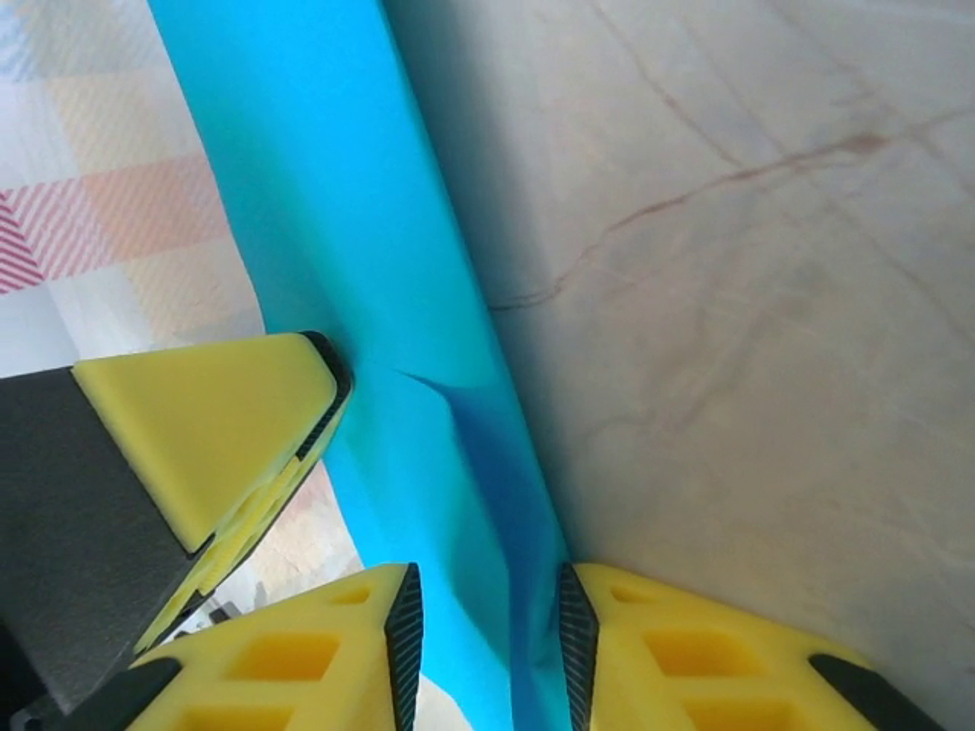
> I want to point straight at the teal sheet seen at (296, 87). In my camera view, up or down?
Up.
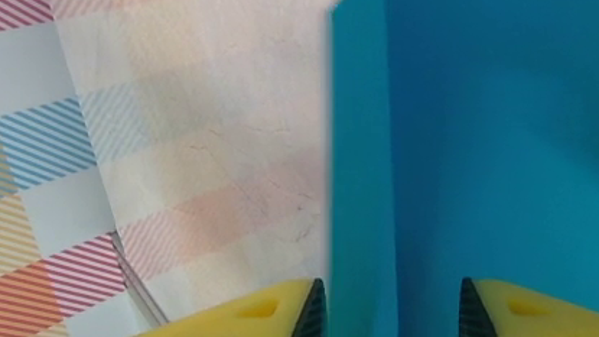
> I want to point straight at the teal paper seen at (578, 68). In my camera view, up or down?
Up.
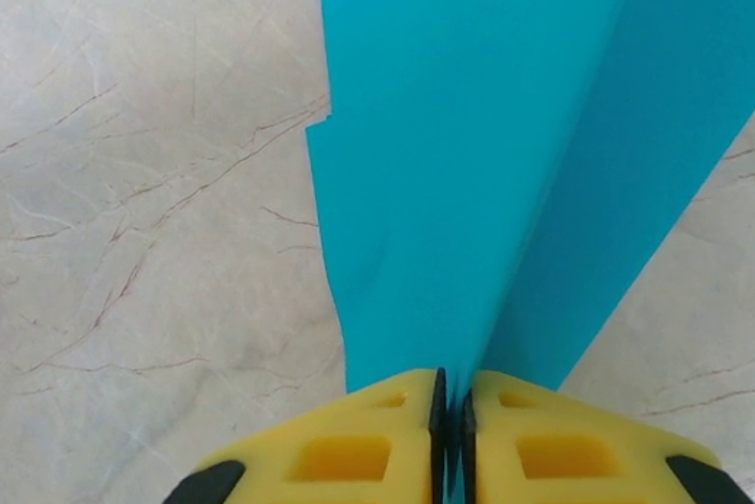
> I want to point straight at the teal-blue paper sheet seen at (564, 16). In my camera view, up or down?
Up.
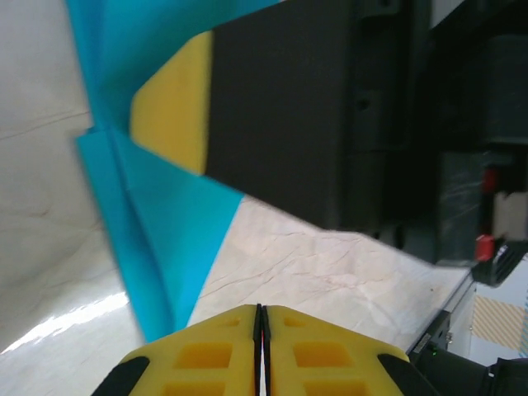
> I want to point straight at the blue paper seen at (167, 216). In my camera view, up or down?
Up.
